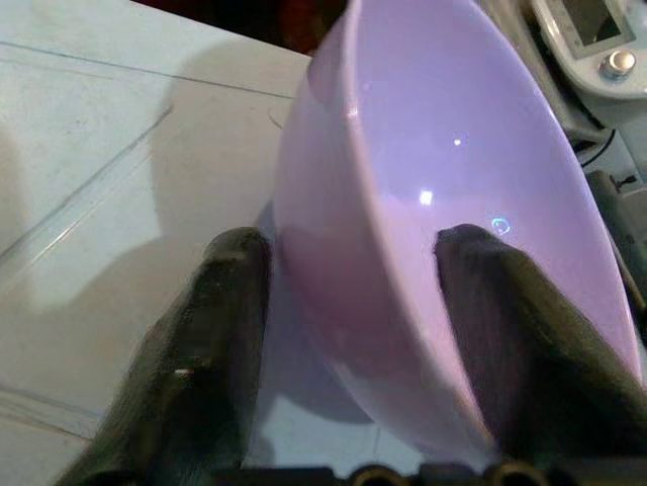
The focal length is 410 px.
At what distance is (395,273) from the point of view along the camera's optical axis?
70mm

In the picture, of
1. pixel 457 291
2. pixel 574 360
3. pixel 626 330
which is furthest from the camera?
pixel 626 330

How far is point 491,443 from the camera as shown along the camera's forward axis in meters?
0.07

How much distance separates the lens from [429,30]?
0.511ft

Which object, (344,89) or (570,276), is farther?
(570,276)

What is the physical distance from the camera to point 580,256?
0.18 meters

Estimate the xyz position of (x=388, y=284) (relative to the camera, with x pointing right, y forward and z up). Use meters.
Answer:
(0.011, 0.071, -0.008)

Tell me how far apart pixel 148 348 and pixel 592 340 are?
0.07 meters

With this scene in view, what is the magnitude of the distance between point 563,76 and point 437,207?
1.249 ft

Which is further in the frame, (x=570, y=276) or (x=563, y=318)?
(x=570, y=276)

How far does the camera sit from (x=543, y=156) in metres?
0.18

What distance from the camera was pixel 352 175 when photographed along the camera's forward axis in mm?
71

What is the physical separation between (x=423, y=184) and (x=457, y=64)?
5.3 centimetres

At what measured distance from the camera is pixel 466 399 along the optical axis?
3.08 inches

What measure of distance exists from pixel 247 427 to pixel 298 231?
0.04 meters

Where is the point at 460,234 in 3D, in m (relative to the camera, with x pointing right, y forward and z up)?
(0.032, 0.097, 0.001)

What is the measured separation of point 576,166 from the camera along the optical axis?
185mm

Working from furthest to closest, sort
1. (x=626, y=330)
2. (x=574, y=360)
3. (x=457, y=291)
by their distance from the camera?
(x=626, y=330) → (x=457, y=291) → (x=574, y=360)

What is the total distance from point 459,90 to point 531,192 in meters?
0.06

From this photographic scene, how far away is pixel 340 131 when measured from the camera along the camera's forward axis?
0.07 meters

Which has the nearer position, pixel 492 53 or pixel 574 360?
pixel 574 360

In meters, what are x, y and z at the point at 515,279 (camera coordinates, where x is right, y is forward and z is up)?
(0.033, 0.071, -0.007)

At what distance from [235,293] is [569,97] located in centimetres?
51.0
